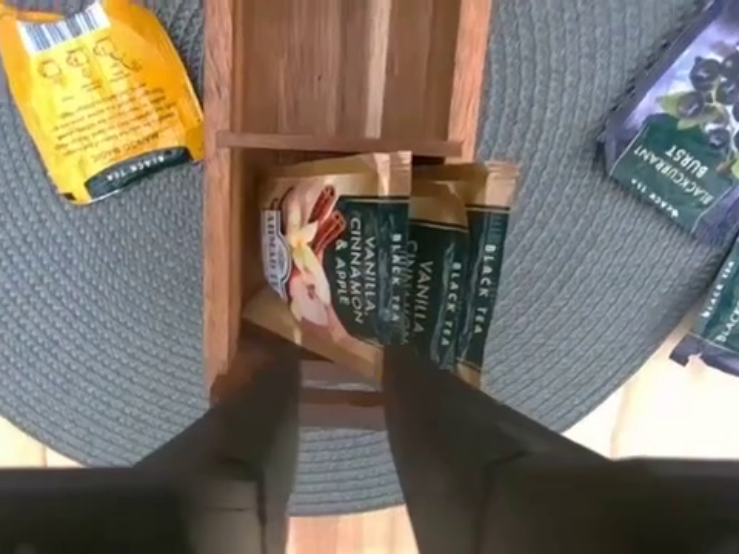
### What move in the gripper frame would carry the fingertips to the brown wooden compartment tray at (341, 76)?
0.5 cm right, 6.2 cm up, 9.8 cm forward

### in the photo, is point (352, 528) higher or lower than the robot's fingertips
Lower

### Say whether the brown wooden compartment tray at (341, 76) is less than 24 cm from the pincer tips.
Yes

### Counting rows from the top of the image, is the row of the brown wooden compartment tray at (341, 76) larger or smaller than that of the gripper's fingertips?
Smaller

